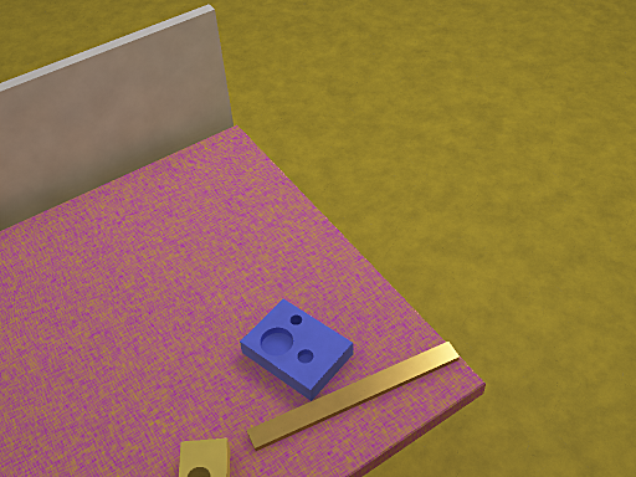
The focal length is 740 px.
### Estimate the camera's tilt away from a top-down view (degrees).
About 42 deg.

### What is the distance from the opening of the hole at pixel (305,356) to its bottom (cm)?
About 1 centimeter.

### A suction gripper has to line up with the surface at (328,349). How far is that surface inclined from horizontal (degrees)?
About 0 deg.

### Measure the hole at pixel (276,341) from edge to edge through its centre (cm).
About 4 centimeters.

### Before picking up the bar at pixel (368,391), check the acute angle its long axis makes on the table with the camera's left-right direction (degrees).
About 25 deg.

